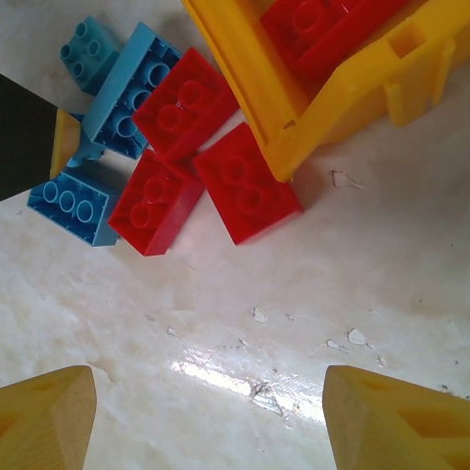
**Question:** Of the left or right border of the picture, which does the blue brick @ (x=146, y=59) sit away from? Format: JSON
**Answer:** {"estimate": "right"}

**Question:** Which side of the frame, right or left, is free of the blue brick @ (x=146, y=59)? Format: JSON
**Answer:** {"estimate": "right"}

